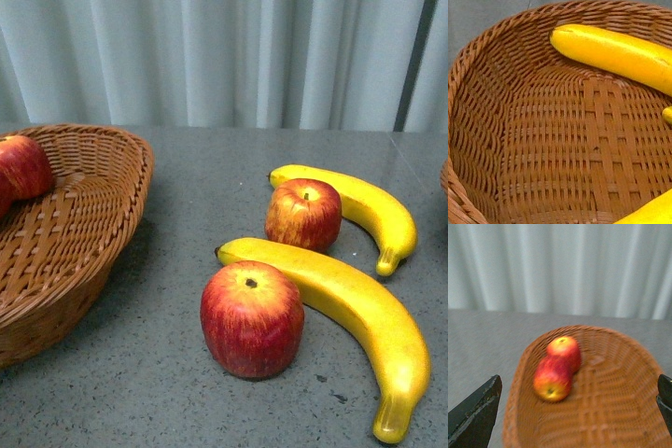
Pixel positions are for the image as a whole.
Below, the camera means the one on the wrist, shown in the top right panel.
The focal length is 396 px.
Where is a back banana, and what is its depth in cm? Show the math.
Pixel: (637, 63)
Edges: (633, 80), (651, 42)
Size in the image = sqrt((651 - 633)**2 + (80 - 42)**2) = 42 px
True size ~ 4.0 cm
Depth = focal length * true size / size in the image = 396 * 4.0 / 42 = 37.7 cm
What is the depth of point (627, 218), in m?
0.22
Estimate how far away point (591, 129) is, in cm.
33.0
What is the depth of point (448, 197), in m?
0.20
